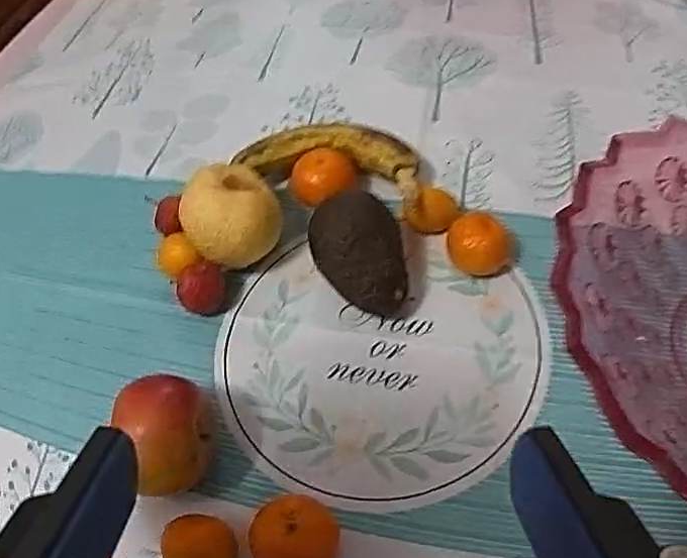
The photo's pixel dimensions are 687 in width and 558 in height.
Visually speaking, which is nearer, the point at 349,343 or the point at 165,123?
the point at 349,343

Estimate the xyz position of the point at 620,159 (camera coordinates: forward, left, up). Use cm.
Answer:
(34.7, -17.0, 7.2)

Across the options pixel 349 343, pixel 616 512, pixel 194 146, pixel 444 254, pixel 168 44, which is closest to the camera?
pixel 616 512

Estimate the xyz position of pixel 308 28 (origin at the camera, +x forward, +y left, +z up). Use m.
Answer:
(0.582, 0.034, 0.251)

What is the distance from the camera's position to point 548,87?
1.602ft

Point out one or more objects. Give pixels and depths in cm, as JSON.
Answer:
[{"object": "red apple", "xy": [166, 432], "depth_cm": 29.2}, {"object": "dark avocado", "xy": [358, 250], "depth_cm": 35.5}, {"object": "banana", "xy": [374, 150], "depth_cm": 42.5}, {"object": "yellow pear", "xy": [228, 215], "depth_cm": 37.1}]

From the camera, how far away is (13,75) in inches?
24.76

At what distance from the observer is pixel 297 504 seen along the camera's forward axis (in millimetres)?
289

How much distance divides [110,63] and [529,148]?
1.445 ft

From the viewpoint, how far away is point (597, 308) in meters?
0.32

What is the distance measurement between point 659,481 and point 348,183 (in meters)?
0.28

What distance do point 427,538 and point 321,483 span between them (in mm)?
66

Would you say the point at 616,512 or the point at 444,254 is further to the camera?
the point at 444,254

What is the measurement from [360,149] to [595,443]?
0.823ft

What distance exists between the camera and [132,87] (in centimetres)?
56.6

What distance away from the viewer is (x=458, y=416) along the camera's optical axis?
0.34m

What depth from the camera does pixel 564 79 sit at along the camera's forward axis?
0.49 meters

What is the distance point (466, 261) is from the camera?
1.229 feet
